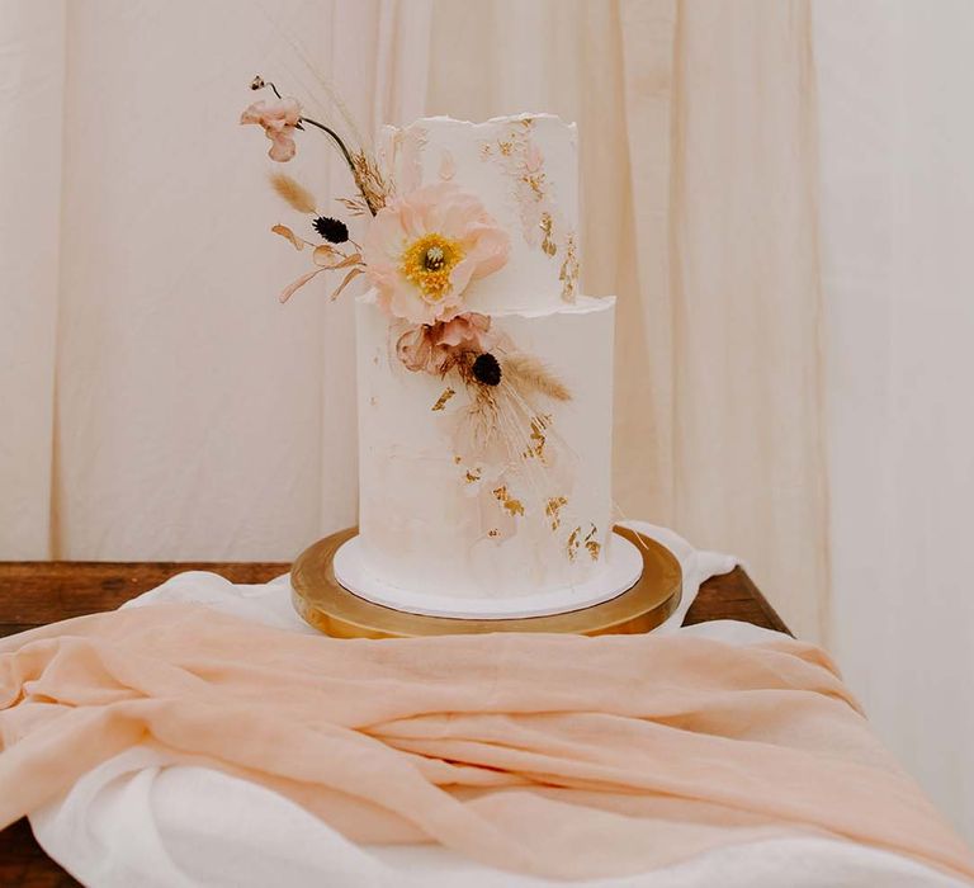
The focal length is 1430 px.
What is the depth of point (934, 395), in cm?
145.0
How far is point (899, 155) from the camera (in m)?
1.454
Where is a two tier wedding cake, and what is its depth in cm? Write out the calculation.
Position in the image: (472, 371)
Edge pixels: (430, 119), (510, 614)
Size in the image = √((510 − 430)² + (614 − 119)²) = 501 px
Real size ≈ 38.6 cm
Distance = focal length × real size ÷ size in the image = 1430 × 38.6 ÷ 501 = 110.2 cm
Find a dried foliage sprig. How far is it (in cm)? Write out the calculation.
Position in the image: (348, 151)
Edge pixels: (259, 75), (388, 195)
Size in the image = √((388 − 259)² + (195 − 75)²) = 176 px
Real size ≈ 13.6 cm
Distance = focal length × real size ÷ size in the image = 1430 × 13.6 ÷ 176 = 110.5 cm
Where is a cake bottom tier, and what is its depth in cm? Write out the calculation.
Position in the image: (488, 463)
Edge pixels: (407, 608), (580, 298)
Size in the image = √((580 − 407)² + (608 − 298)²) = 355 px
Real size ≈ 27.4 cm
Distance = focal length × real size ÷ size in the image = 1430 × 27.4 ÷ 355 = 110.4 cm
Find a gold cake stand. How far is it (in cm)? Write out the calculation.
Position in the image: (389, 622)
Edge pixels: (294, 603), (679, 599)
Size in the image = √((679 − 294)² + (603 − 599)²) = 385 px
Real size ≈ 29.3 cm
Distance = focal length × real size ÷ size in the image = 1430 × 29.3 ÷ 385 = 108.8 cm
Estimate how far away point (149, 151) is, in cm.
145.6
